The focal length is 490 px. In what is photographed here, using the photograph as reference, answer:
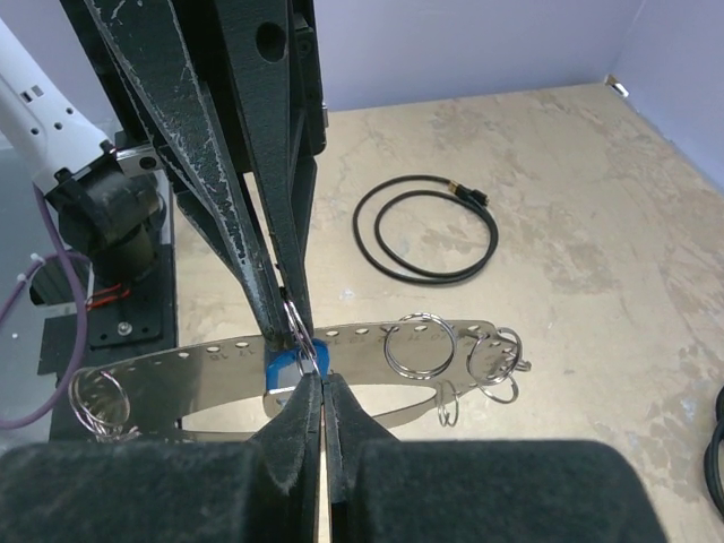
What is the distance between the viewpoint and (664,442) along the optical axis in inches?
17.77

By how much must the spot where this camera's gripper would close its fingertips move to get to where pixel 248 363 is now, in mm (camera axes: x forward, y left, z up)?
(18, 27, -3)

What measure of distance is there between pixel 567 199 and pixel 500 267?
0.531 feet

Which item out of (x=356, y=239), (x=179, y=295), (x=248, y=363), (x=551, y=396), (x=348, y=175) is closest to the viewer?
(x=248, y=363)

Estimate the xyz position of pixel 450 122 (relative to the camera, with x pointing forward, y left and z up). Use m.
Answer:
(0.748, -0.131, 0.223)

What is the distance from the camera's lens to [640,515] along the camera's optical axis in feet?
0.103

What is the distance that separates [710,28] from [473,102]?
0.318 meters

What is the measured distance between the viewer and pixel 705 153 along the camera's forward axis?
2.365 feet

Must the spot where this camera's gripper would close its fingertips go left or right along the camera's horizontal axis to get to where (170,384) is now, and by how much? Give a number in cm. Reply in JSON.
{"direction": "left", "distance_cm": 5.7}

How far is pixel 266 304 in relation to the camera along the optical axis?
13.8cm

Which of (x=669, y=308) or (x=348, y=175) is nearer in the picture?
(x=669, y=308)

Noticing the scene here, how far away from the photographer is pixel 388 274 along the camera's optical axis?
1.812ft

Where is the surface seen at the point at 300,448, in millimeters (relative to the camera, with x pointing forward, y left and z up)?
(80, 10, -29)

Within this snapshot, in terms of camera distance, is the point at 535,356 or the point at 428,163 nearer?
the point at 535,356

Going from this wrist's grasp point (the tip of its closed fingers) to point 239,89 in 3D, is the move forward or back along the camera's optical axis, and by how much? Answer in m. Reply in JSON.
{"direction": "back", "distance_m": 0.021}

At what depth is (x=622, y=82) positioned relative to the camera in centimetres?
85.1

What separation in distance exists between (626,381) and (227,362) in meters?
0.447

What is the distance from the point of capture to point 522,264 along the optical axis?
57.5 cm

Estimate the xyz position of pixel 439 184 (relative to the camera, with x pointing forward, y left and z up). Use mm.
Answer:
(653, -100, 113)

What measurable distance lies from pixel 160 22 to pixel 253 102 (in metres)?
0.030

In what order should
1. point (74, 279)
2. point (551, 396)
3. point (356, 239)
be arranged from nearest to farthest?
point (74, 279) < point (551, 396) < point (356, 239)

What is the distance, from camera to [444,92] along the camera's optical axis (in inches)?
31.93

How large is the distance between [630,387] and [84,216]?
528 millimetres

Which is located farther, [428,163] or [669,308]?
[428,163]

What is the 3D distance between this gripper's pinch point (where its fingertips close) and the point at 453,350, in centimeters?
6.0

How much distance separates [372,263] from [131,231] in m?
0.256

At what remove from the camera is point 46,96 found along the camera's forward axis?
0.388 meters
